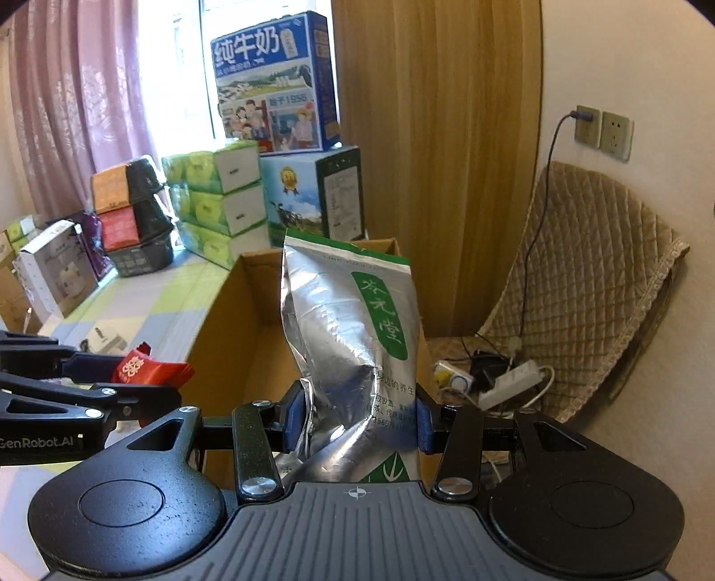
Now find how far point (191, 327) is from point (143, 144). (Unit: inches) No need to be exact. 52
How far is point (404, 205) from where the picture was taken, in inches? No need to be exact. 31
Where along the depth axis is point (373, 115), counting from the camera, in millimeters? 639
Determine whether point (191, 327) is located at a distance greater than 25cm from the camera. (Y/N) Y
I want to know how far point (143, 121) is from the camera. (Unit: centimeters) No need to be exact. 116
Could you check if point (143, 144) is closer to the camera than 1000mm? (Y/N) N
